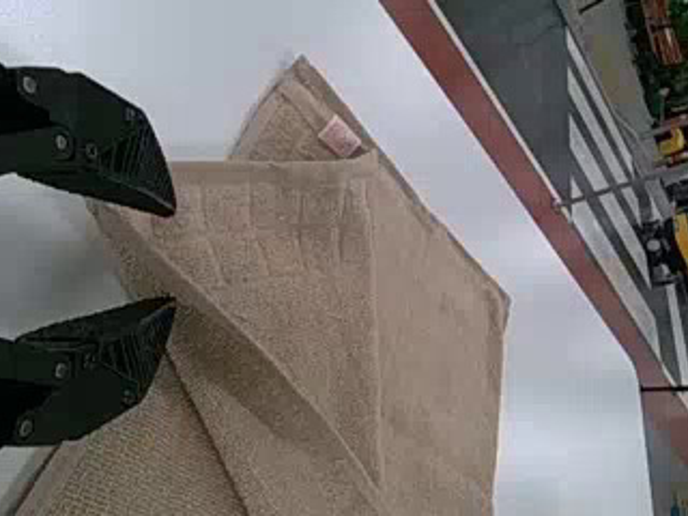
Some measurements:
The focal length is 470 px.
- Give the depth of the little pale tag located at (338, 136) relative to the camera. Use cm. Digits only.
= 34.4
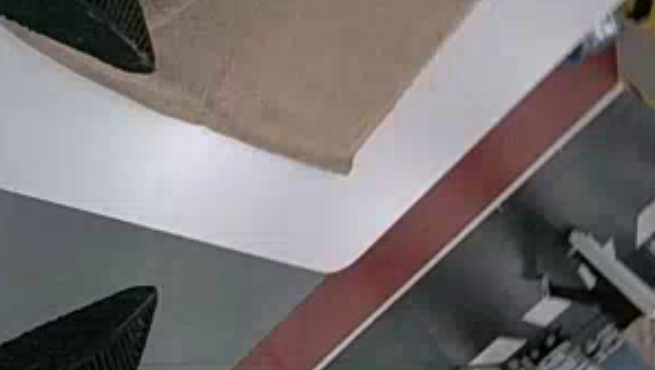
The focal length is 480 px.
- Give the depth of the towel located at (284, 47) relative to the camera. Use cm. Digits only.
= 35.9
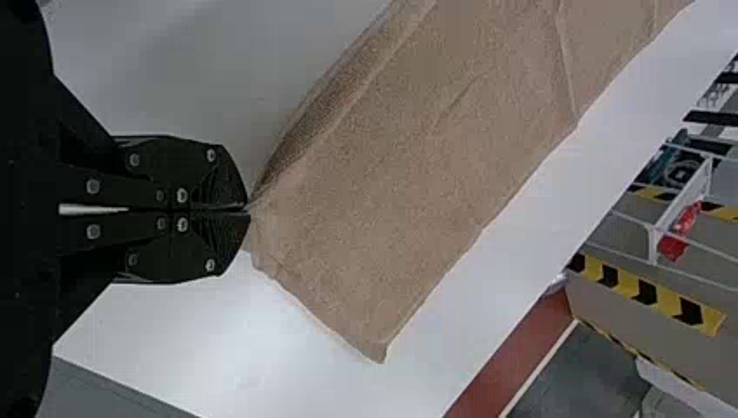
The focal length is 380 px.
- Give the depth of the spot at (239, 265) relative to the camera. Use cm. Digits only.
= 30.1
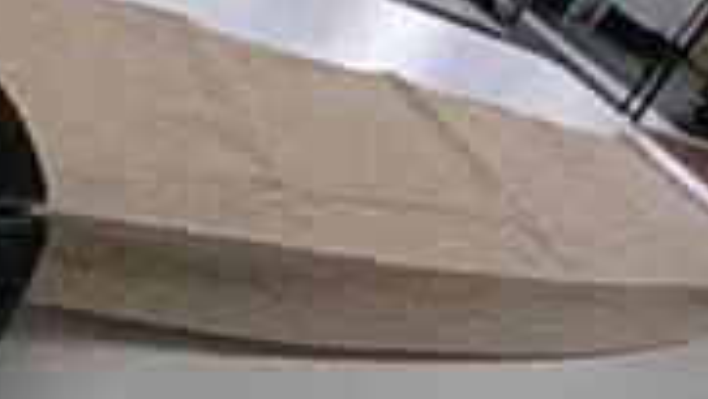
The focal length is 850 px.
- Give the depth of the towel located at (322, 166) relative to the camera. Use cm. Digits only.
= 46.6
